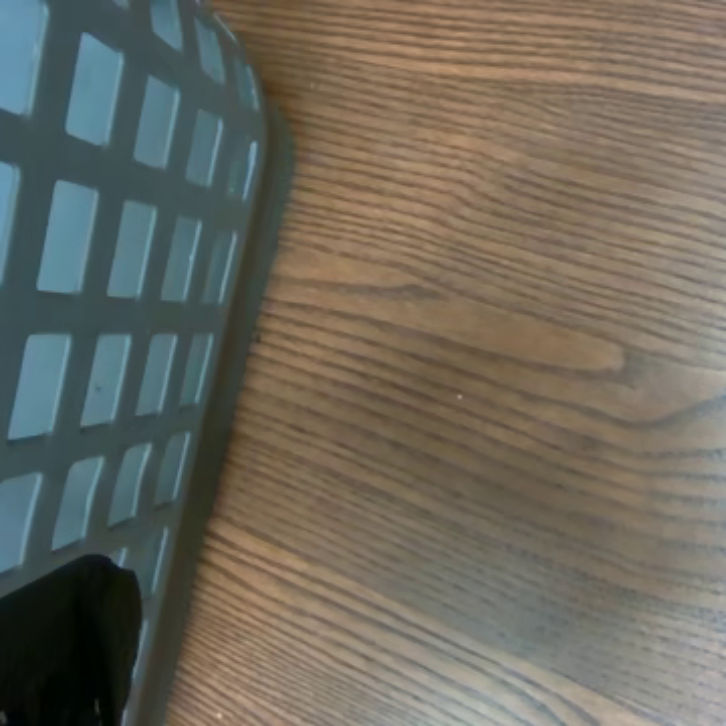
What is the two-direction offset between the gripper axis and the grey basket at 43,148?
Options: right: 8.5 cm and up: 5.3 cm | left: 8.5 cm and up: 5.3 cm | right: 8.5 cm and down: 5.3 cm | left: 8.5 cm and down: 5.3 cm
left: 8.5 cm and up: 5.3 cm
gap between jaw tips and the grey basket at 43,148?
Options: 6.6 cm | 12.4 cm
12.4 cm
